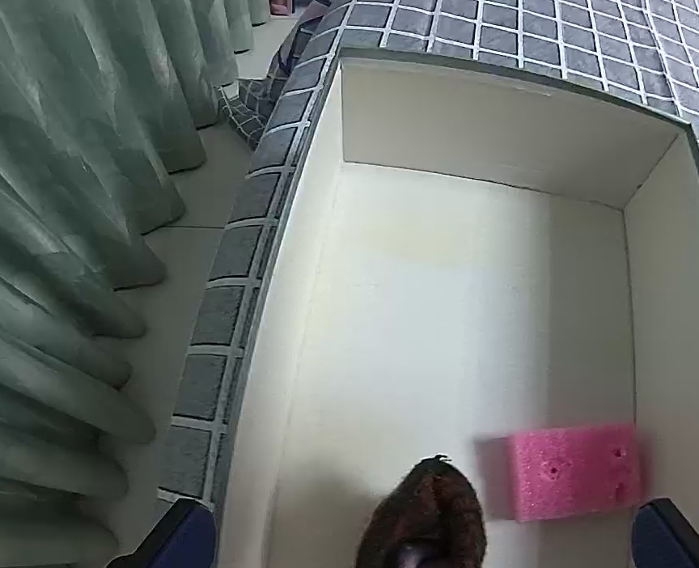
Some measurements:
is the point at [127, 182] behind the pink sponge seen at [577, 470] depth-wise Yes.
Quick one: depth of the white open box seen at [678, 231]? 9.0 inches.
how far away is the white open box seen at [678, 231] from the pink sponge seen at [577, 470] 5.6 inches.
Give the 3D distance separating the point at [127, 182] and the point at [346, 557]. 31.0 inches.
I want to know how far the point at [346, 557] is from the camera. 8.6 inches.
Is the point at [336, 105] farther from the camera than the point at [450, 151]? No.
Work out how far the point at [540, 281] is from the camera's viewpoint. 11.2 inches.
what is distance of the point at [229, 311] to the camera 11.1 inches.
